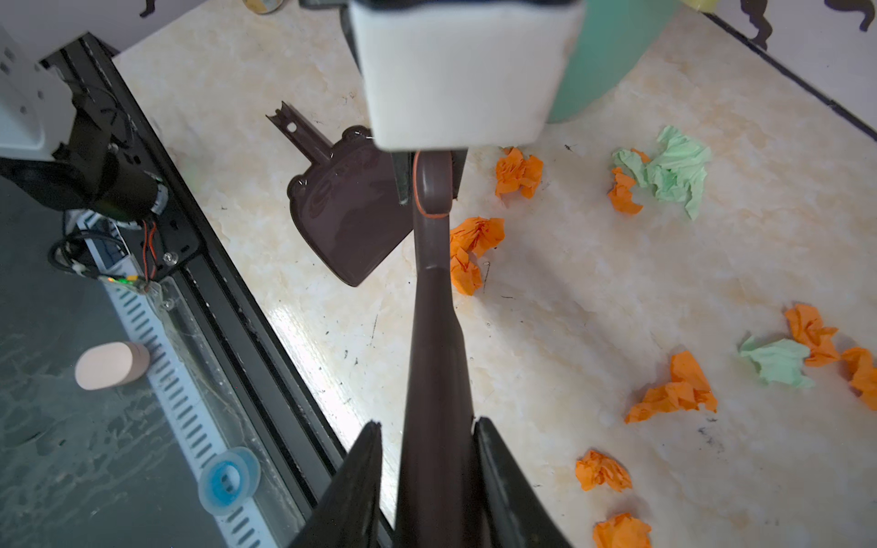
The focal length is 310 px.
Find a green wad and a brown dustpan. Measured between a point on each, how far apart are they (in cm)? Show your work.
Green wad: at (669, 170), depth ≈ 36.0 cm
Brown dustpan: at (351, 213), depth ≈ 37.4 cm
Gap across the image ≈ 38.1 cm
Depth gap = 37.4 − 36.0 = 1.4 cm
Straight-line distance = √(gap across the image² + depth gap²) = √(38.1² + 1.4²) = 38.1 cm
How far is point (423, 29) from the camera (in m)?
0.04
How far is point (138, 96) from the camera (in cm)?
43.7
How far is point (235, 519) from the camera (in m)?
0.30
